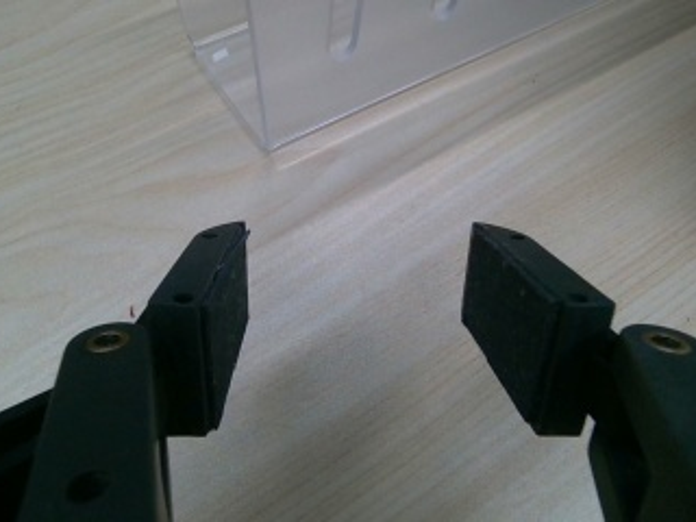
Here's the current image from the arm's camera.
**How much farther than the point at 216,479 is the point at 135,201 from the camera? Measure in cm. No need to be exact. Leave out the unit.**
4

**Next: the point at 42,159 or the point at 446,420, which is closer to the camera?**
point at 446,420

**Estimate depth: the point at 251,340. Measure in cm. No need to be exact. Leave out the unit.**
13

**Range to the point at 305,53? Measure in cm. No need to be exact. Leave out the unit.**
13

